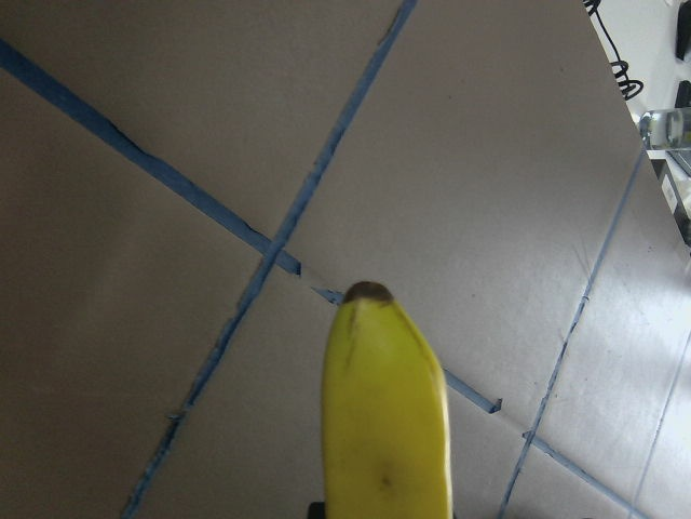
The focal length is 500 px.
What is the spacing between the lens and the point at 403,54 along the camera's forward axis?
36.2cm

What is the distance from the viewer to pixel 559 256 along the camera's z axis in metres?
0.544

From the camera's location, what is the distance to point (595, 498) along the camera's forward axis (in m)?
0.691

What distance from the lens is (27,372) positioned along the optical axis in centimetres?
23.6

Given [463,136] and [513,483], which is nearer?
[463,136]

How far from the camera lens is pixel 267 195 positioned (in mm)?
306

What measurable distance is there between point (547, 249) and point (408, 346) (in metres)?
0.428

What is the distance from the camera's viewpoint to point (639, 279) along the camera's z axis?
0.695 metres

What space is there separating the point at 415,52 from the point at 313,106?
103mm

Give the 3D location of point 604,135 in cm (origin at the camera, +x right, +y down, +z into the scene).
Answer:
(29.5, -14.5, 57.4)

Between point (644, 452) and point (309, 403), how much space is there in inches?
27.50

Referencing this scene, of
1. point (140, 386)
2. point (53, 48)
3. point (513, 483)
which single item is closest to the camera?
point (53, 48)

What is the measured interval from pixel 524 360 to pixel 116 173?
43.1cm

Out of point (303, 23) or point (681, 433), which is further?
point (681, 433)

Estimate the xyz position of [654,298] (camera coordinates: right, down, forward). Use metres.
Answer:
(0.456, 0.054, 0.740)

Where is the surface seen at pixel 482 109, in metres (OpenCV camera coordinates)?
(0.115, -0.129, 0.427)

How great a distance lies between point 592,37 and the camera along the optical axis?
0.529 meters

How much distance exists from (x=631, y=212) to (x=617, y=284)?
9.5 cm

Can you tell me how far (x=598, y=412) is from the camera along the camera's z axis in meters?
0.662

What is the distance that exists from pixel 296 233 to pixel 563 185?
13.33 inches

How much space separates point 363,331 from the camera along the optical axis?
14.6 cm

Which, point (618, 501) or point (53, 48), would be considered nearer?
point (53, 48)

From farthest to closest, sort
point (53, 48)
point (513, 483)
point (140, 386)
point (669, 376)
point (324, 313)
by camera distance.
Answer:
point (669, 376) > point (513, 483) > point (324, 313) > point (140, 386) > point (53, 48)
